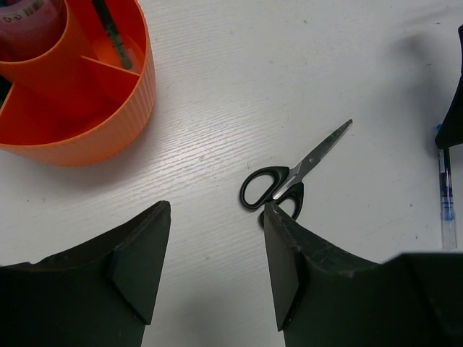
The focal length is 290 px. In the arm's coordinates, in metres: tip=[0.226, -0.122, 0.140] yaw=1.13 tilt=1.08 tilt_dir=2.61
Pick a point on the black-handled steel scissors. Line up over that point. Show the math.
Black-handled steel scissors: pixel (288, 186)
Where the gripper would land: (198, 218)
Gap right in the picture ~ 0.090 m
Gap up in the picture ~ 0.034 m
Picture right, in the arm's axes = (cos(yaw), sin(yaw)) = (cos(1.13), sin(1.13)) = (0.427, 0.904)
Picture up, in the arm's axes = (-sin(yaw), cos(yaw)) = (-0.904, 0.427)
Move = gap right * picture right + gap up * picture up = 0.090 * (0.427, 0.904) + 0.034 * (-0.904, 0.427) = (0.008, 0.096) m
Target = tip + move = (0.226, -0.122) + (0.008, 0.096) = (0.234, -0.026) m
Distance to move = sqrt(0.008**2 + 0.096**2) = 0.096 m
Already lined up (within 0.02 m)? 0.096 >= 0.02, so no
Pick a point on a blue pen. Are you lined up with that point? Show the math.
Blue pen: pixel (447, 211)
Where the gripper would land: (198, 218)
Gap right in the picture ~ 0.275 m
Gap up in the picture ~ 0.010 m
Picture right, in the arm's axes = (cos(yaw), sin(yaw)) = (cos(1.13), sin(1.13)) = (0.427, 0.904)
Picture up, in the arm's axes = (-sin(yaw), cos(yaw)) = (-0.904, 0.427)
Move = gap right * picture right + gap up * picture up = 0.275 * (0.427, 0.904) + 0.010 * (-0.904, 0.427) = (0.108, 0.253) m
Target = tip + move = (0.226, -0.122) + (0.108, 0.253) = (0.334, 0.131) m
Distance to move = sqrt(0.108**2 + 0.253**2) = 0.275 m
Lined up (within 0.02 m)? 0.275 >= 0.02, so no
